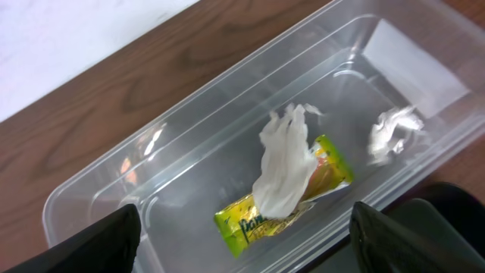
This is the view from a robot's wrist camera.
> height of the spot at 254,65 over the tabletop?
roughly 0.087 m
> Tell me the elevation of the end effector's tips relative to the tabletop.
roughly 0.162 m
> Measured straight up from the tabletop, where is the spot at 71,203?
roughly 0.096 m
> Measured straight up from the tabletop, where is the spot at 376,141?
roughly 0.018 m
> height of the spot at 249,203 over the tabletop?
roughly 0.033 m
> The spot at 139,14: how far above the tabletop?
roughly 0.027 m
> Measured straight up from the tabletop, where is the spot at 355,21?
roughly 0.077 m
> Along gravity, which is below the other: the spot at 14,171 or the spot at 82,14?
the spot at 14,171
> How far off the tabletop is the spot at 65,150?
roughly 0.000 m
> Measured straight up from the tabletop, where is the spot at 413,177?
roughly 0.029 m
